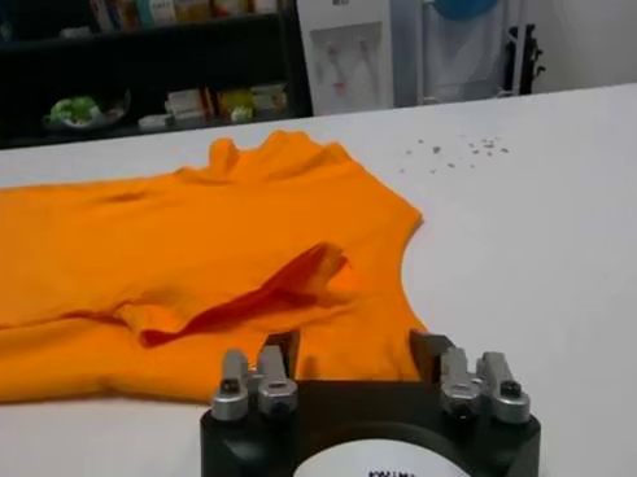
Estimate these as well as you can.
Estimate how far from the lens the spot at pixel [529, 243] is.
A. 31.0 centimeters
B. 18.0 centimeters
A. 31.0 centimeters
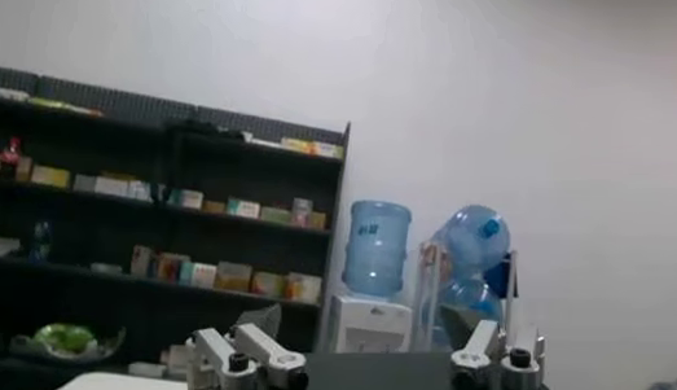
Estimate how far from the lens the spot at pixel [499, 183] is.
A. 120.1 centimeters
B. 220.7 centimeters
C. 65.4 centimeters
B. 220.7 centimeters
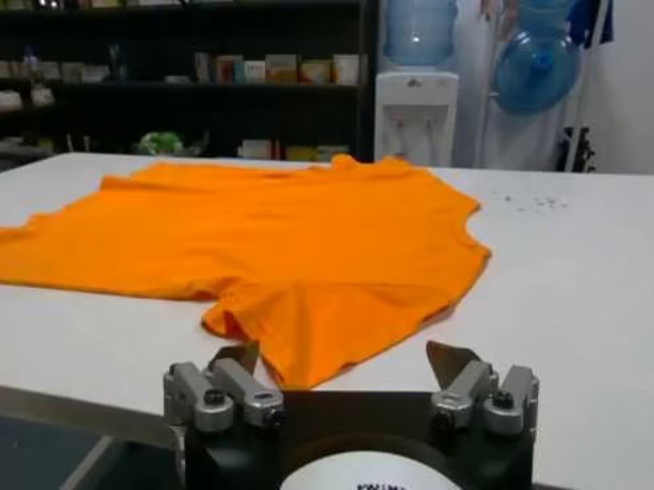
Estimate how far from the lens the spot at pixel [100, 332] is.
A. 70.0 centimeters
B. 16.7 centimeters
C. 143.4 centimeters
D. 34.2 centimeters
D. 34.2 centimeters
